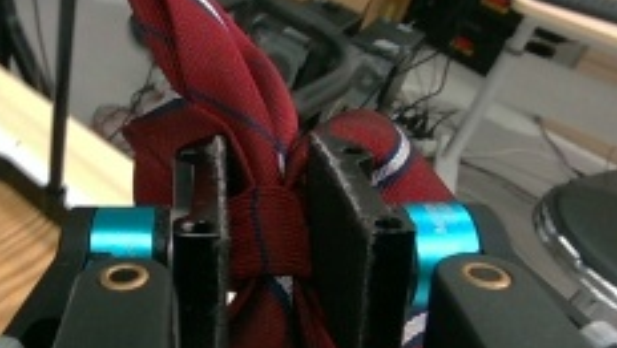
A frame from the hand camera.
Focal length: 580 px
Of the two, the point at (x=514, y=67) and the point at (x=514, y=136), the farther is the point at (x=514, y=136).
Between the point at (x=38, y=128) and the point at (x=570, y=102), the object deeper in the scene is the point at (x=570, y=102).
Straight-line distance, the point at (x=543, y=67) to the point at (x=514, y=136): 0.69 m.
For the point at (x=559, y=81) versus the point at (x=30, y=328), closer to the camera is the point at (x=30, y=328).
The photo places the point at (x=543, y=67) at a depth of 1.68 m.
